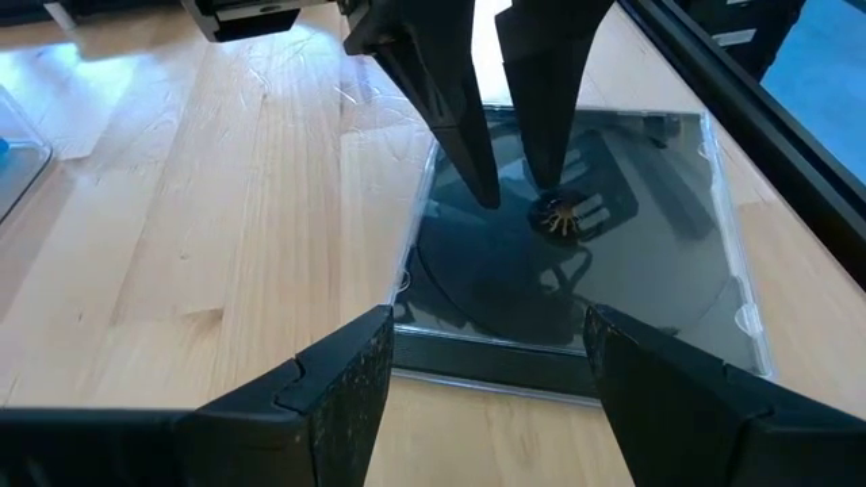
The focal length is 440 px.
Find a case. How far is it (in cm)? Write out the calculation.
Location: (620, 241)
Edges: (406, 250), (744, 260)
Size in the image = √((744 − 406)² + (260 − 250)²) = 338 px
Real size ≈ 13.3 cm
Depth = focal length × real size / size in the image = 440 × 13.3 / 338 = 17.3 cm
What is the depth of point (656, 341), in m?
0.08
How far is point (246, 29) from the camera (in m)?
0.15
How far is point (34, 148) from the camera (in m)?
0.25
